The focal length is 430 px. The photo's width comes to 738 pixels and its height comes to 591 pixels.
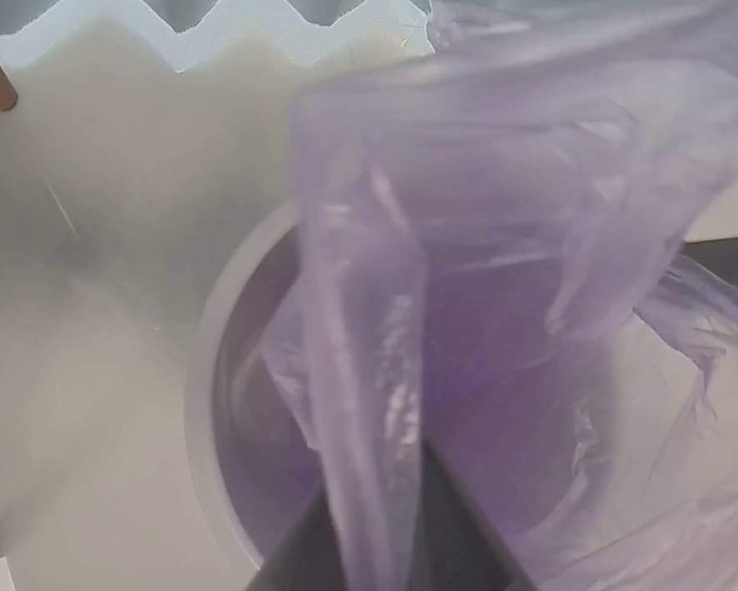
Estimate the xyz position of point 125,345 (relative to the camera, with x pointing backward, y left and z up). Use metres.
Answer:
(-0.359, 0.215, -0.050)

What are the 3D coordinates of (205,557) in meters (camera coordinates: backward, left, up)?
(-0.343, 0.140, -0.232)

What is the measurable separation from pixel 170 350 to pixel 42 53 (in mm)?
366

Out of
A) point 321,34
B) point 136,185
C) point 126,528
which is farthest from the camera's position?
point 321,34

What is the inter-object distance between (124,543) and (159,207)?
1.006 feet

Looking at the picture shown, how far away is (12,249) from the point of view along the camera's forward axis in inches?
13.15

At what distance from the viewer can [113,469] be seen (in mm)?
335

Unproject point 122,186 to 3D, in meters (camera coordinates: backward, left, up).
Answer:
(-0.381, 0.244, 0.100)

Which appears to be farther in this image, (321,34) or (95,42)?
(321,34)

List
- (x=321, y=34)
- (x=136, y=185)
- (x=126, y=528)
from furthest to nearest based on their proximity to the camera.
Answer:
(x=321, y=34), (x=136, y=185), (x=126, y=528)

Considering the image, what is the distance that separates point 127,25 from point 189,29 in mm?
76

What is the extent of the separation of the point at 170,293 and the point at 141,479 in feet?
0.548

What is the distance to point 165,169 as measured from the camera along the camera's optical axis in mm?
398

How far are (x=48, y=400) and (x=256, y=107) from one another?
36.1cm

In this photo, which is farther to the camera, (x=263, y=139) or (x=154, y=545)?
(x=263, y=139)

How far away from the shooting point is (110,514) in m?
0.326

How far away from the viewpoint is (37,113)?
14.10 inches

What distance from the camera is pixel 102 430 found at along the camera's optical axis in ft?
1.111

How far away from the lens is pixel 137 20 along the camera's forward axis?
41.1 cm

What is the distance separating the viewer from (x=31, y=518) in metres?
0.299

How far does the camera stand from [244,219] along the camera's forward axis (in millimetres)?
418

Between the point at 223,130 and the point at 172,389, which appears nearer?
the point at 172,389

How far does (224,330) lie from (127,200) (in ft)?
0.991
